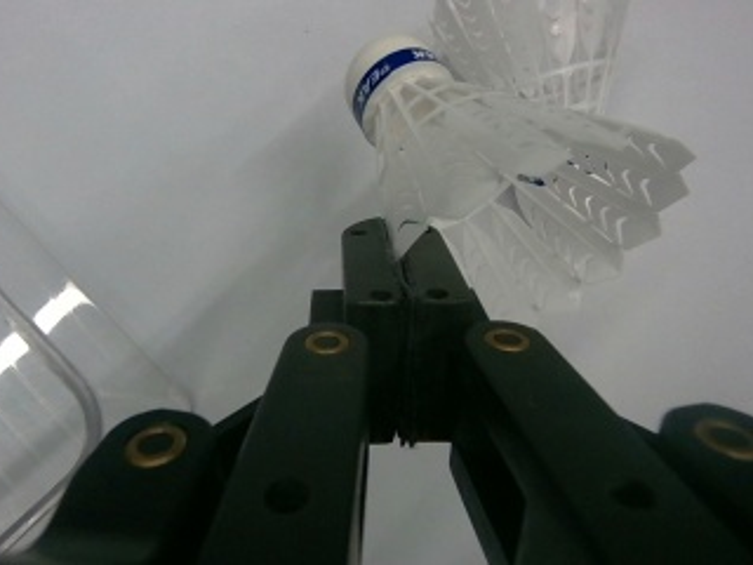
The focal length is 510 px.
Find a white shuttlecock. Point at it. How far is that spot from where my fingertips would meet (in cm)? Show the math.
Where the fingertips would meet: at (373, 260), depth ≈ 10.8 cm
White shuttlecock: at (532, 48), depth ≈ 13.5 cm
Forward = object depth − fingertip depth = 13.5 − 10.8 = 2.7 cm
Right of the fingertips ≈ 4.4 cm
Down from the fingertips ≈ -5.8 cm
Straight-line distance = √(forward² + right² + down²) = √(2.7² + 4.4² + (-5.8)²) = 7.8 cm
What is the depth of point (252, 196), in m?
0.17
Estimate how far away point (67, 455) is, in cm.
14.7
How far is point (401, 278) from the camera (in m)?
0.10
